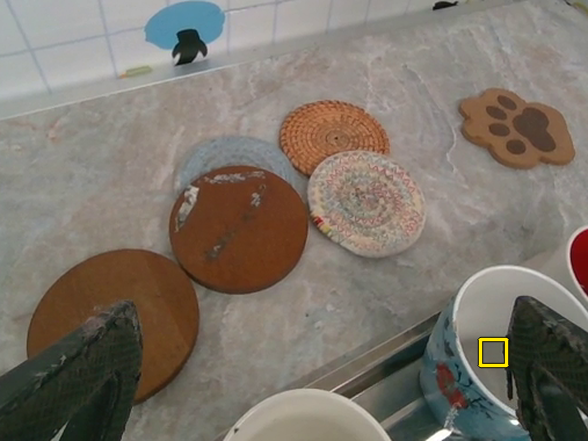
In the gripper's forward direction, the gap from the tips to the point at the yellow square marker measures 16 cm.
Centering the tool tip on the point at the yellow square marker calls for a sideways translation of 12 cm to the right.
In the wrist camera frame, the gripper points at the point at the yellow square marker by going down.
